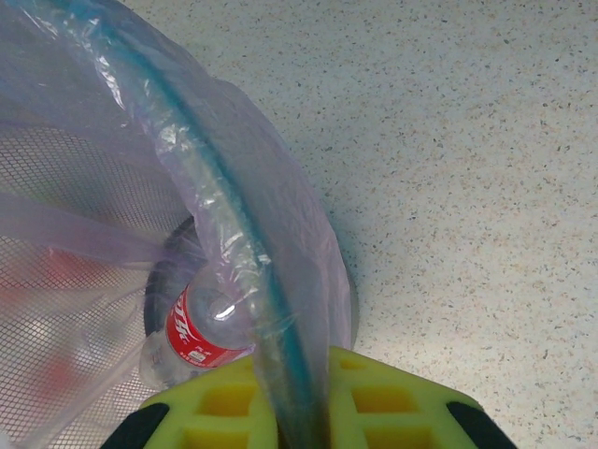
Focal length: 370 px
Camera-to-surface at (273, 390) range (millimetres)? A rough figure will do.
66 millimeters.
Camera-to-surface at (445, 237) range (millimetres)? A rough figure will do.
319 millimeters.
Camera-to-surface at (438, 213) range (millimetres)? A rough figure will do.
322 millimeters.
